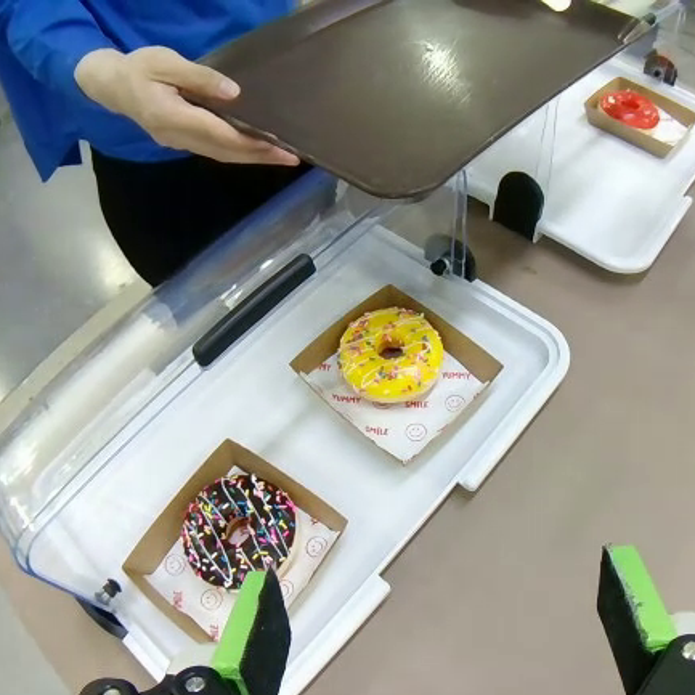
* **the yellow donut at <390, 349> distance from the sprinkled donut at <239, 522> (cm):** 20
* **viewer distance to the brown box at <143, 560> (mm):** 422
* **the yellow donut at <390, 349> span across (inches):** 4
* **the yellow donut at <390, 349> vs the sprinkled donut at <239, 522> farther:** yellow donut
